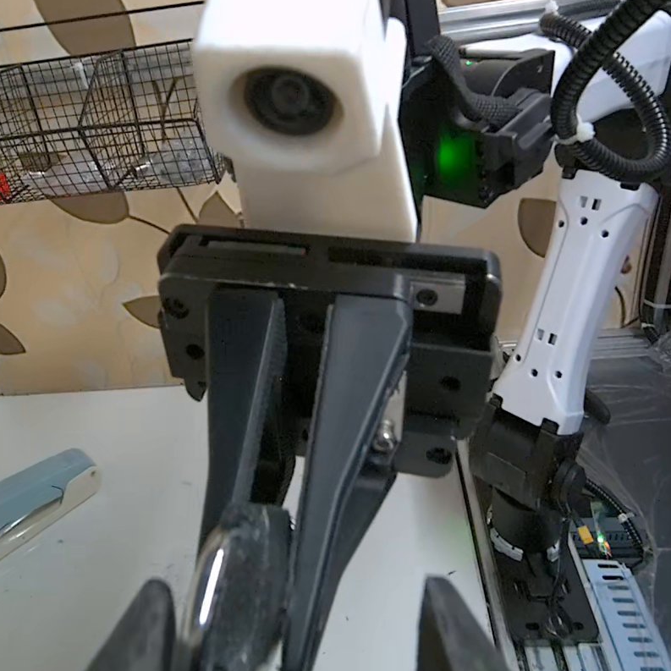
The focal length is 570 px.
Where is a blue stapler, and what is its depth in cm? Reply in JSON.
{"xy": [10, 511], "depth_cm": 60.3}
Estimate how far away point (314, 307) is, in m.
0.154
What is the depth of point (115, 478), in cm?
68.5
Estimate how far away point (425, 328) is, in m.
0.170
